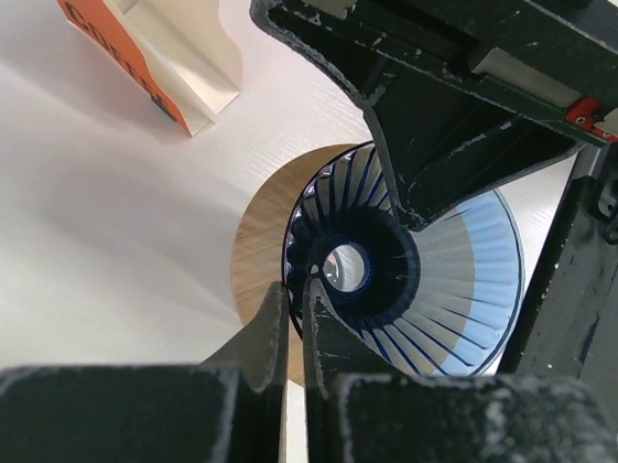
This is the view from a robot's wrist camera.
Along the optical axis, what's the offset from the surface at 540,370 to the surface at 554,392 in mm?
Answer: Approximately -348mm
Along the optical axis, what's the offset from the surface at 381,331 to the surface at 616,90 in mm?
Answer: Approximately -101mm
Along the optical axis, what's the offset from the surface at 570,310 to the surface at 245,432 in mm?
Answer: Approximately -352mm
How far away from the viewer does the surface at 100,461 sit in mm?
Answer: Approximately 30mm
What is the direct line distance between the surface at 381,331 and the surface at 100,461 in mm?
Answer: Approximately 174mm
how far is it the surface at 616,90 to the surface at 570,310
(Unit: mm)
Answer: Approximately 365mm
